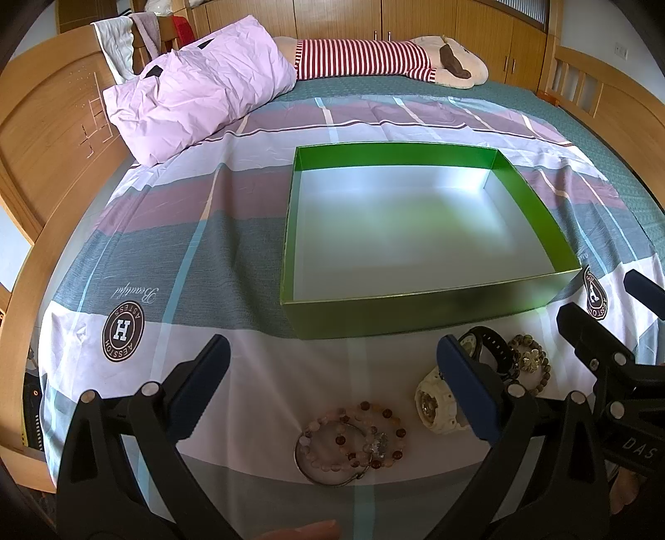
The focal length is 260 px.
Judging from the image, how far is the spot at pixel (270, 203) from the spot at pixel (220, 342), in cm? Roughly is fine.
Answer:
~26 centimetres
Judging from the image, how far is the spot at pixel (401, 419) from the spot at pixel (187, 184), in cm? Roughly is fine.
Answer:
~46 centimetres
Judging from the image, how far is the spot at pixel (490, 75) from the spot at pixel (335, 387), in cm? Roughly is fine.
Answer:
~158 centimetres
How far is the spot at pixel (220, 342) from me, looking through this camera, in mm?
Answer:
~95 millimetres
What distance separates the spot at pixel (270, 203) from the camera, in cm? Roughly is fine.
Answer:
~33 centimetres
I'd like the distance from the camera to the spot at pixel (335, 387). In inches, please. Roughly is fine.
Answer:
~8 inches
